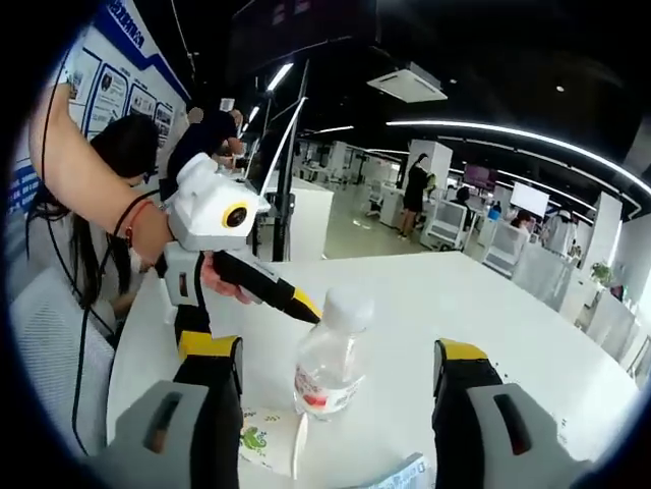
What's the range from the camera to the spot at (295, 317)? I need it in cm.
~22.9 cm

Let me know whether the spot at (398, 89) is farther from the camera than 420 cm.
no

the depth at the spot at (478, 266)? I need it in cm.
~78.6 cm

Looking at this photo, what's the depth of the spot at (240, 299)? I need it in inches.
~9.2 in

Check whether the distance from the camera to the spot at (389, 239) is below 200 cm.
no

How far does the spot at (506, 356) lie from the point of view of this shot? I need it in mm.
~298 mm

